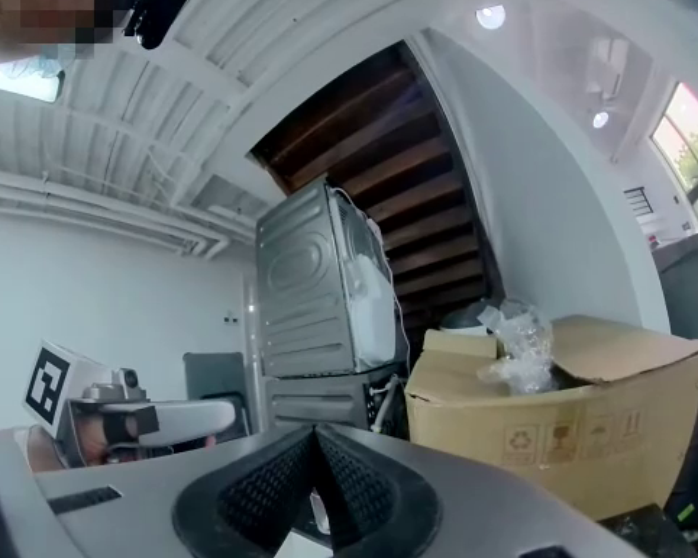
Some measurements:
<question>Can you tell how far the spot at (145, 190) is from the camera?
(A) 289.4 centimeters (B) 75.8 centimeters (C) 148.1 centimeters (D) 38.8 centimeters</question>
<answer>C</answer>
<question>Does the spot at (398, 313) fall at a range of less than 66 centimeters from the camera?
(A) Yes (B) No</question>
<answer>B</answer>
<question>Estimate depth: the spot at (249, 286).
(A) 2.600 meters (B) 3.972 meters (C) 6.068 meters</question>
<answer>A</answer>
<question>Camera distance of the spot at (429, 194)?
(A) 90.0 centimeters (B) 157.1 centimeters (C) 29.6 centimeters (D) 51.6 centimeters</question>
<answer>B</answer>
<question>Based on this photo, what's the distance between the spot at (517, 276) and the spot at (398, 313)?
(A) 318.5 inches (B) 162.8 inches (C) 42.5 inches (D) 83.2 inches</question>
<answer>C</answer>
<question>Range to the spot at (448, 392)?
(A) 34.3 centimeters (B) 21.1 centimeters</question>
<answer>A</answer>
